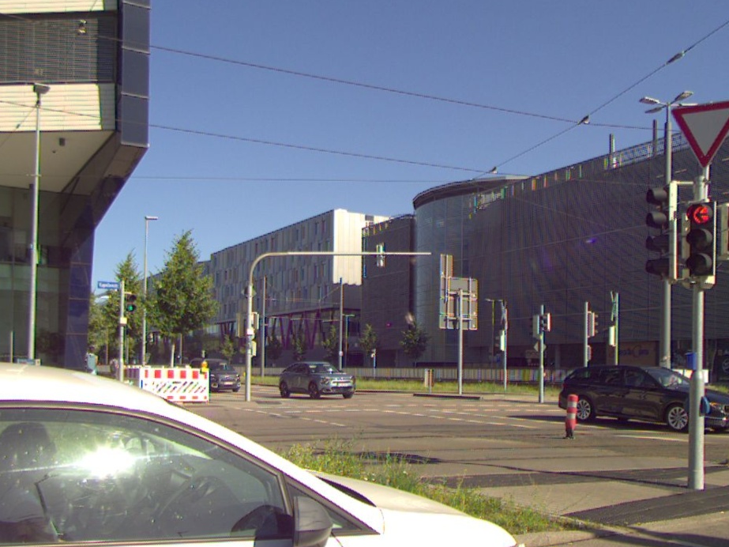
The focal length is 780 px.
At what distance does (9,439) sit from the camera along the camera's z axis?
255cm

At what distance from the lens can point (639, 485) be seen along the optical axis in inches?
339

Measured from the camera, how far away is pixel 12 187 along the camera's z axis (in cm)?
3291

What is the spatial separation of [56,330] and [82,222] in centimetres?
514

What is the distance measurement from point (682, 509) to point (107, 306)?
1581 inches

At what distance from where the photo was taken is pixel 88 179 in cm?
3224

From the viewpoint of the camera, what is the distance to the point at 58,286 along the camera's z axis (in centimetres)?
3192

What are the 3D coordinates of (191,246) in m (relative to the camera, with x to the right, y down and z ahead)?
(-8.22, -1.19, 36.57)

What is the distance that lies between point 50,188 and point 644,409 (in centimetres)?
2617

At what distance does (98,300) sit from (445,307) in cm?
2118

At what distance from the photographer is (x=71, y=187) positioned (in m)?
33.7

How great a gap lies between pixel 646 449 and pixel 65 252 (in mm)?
24920

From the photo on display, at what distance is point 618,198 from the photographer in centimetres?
8196

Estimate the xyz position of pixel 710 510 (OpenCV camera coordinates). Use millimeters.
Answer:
(3334, 2213, 7538)

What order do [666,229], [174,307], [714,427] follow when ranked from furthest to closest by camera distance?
[174,307] > [714,427] > [666,229]

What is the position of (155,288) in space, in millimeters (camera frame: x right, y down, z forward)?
(-9681, 740, 35598)

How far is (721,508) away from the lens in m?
7.52

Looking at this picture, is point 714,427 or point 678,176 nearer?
point 678,176

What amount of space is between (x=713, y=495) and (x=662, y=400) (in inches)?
411

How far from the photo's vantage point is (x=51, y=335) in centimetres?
3269

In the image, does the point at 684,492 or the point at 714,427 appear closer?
the point at 684,492

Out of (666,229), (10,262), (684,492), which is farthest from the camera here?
(10,262)

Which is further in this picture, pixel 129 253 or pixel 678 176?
pixel 129 253
